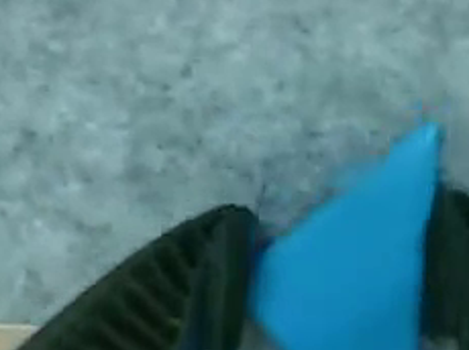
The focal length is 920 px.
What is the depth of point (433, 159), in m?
0.110
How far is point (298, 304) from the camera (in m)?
0.109
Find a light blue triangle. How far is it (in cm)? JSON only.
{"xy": [355, 281], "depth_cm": 10.8}
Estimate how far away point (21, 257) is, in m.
0.122
